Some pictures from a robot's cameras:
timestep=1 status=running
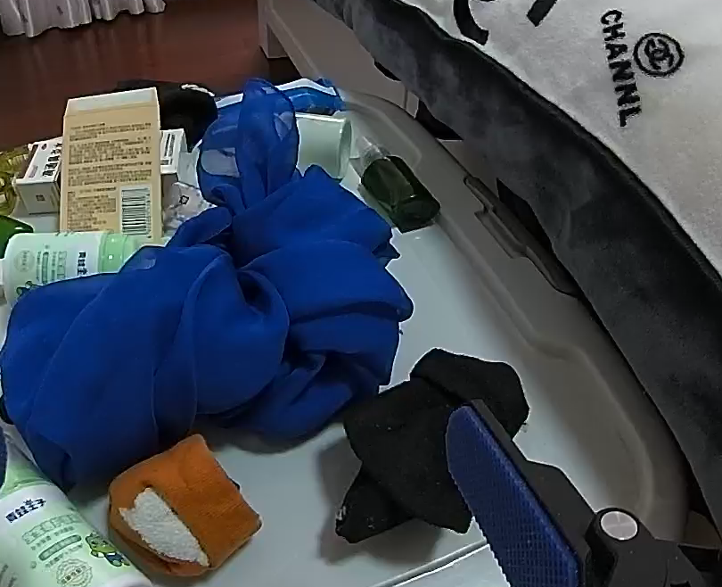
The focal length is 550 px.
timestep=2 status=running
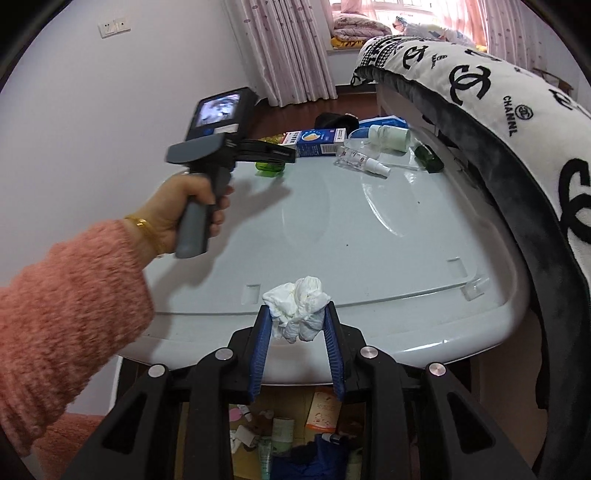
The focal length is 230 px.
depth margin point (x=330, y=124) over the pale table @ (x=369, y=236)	12 centimeters
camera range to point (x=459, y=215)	23 centimeters
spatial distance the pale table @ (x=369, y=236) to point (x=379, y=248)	2 centimeters
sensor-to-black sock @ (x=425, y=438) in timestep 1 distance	21 centimeters
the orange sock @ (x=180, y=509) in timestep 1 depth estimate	17 centimeters
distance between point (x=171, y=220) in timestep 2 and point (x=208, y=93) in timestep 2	125 centimeters
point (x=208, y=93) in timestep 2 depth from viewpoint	98 centimeters
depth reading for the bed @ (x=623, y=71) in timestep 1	23 centimeters
